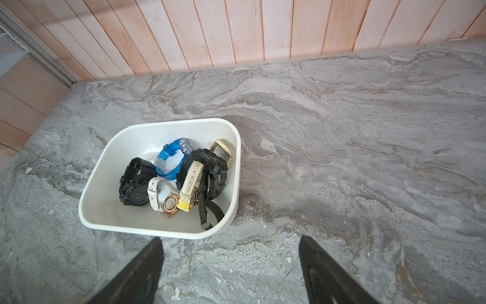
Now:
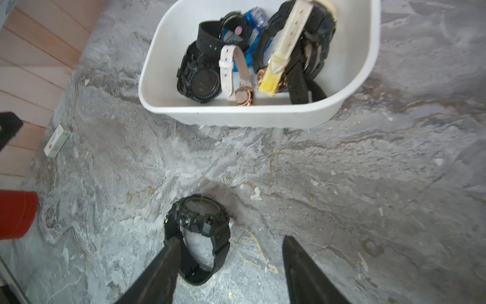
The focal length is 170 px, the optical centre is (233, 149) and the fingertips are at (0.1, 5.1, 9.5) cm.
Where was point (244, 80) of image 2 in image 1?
[173, 190]
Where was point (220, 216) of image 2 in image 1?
out of view
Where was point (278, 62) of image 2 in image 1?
[185, 196]
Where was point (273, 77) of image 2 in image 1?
[185, 202]
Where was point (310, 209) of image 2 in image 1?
out of view
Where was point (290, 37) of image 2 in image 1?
[189, 184]
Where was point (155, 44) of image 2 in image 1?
[102, 160]
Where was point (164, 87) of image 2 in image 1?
[106, 193]
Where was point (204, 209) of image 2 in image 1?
out of view
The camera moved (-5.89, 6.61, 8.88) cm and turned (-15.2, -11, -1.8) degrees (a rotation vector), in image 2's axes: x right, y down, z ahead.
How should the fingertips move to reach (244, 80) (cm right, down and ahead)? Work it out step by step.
Match in image 1: (173, 190)
Lens distortion: small, but non-square pixels can throw off triangulation
Depth by eye ≈ 21.9 cm
Right of the camera ≈ 1.5 cm
Down from the camera ≈ -8.3 cm
Offset = (right, down, depth) − fingertips = (1.5, -8.3, 21.9) − (0.1, 5.1, 9.5) = (1.4, -13.4, 12.4) cm
If I closed now, would that point be between the fingertips? no
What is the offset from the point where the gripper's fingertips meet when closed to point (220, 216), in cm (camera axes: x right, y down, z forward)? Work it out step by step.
Match in image 1: out of view, so can't triangulate
Depth by eye ≈ 16.8 cm
Right of the camera ≈ -1.3 cm
Down from the camera ≈ 6.2 cm
Offset = (right, down, depth) − fingertips = (-1.3, 6.2, 16.8) − (0.1, 5.1, 9.5) = (-1.4, 1.1, 7.3) cm
If I closed now, would that point be between the fingertips? no
